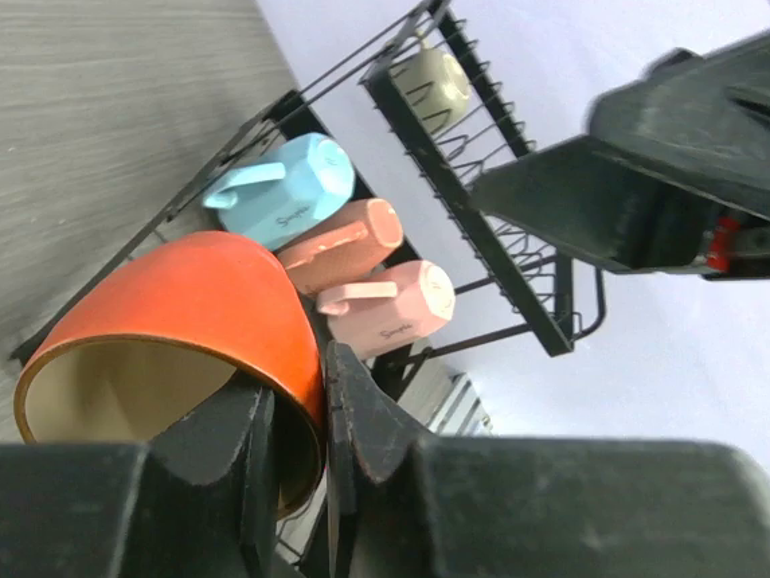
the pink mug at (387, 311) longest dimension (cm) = 12.8
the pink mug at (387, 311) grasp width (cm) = 7.5
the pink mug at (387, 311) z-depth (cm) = 55.8
